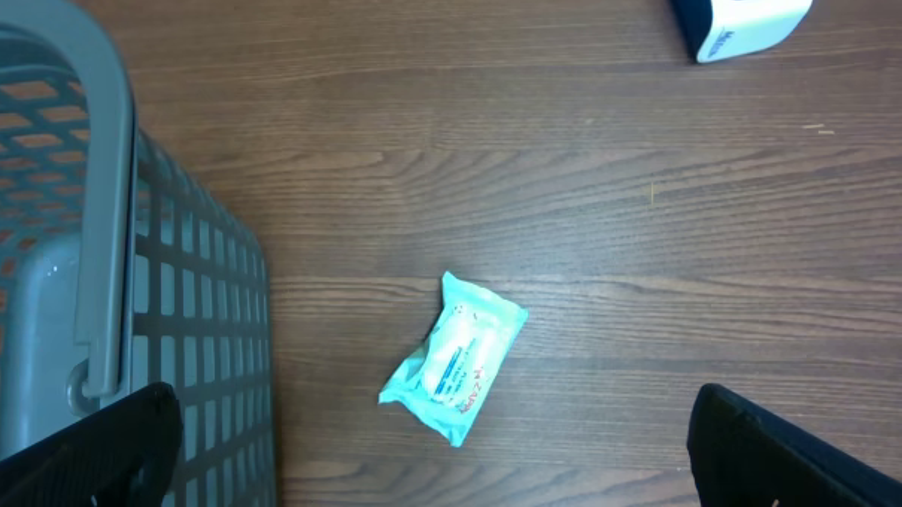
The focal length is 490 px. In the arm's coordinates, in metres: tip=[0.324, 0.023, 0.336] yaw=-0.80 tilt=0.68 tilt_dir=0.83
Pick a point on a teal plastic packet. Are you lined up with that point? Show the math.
Teal plastic packet: at (440, 382)
Going straight down, the gripper lands at: (442, 364)
Offset right in the image ≈ -0.002 m
Offset up in the image ≈ -0.015 m
Image right, in the arm's axes = (cos(yaw), sin(yaw)) = (cos(-0.80), sin(-0.80)) = (0.697, -0.717)
Image up, in the arm's axes = (-sin(yaw), cos(yaw)) = (0.717, 0.697)
Move = offset right × image right + offset up × image up = -0.002 × (0.697, -0.717) + (-0.015) × (0.717, 0.697) = (-0.012, -0.009) m
New position = tip + move = (0.324, 0.023) + (-0.012, -0.009) = (0.312, 0.014) m
Length of the move = √((-0.012)² + (-0.009)²) = 0.015 m
Lined up (within 0.02 m)? 0.015 < 0.02, so yes
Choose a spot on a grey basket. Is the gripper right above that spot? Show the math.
Grey basket: at (108, 267)
Going straight down, the gripper lands at: (442, 364)
Offset right in the image ≈ -0.115 m
Offset up in the image ≈ 0.038 m
Image right, in the arm's axes = (cos(yaw), sin(yaw)) = (cos(-0.80), sin(-0.80)) = (0.697, -0.717)
Image up, in the arm's axes = (-sin(yaw), cos(yaw)) = (0.717, 0.697)
Move = offset right × image right + offset up × image up = -0.115 × (0.697, -0.717) + 0.038 × (0.717, 0.697) = (-0.053, 0.109) m
New position = tip + move = (0.324, 0.023) + (-0.053, 0.109) = (0.271, 0.132) m
Length of the move = √((-0.053)² + 0.109²) = 0.121 m
Lined up (within 0.02 m)? 0.121 ≥ 0.02, so no
